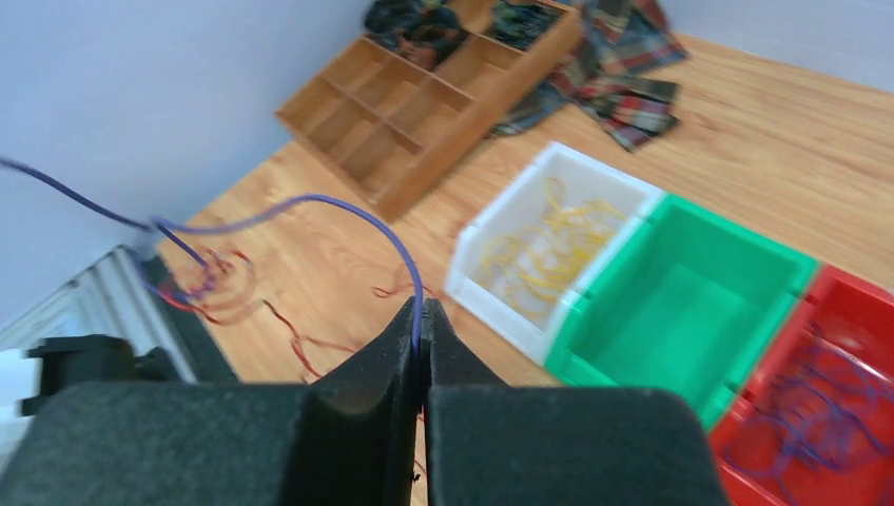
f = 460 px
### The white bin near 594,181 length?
Approximately 183mm

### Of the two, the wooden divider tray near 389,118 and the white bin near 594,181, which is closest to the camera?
The white bin

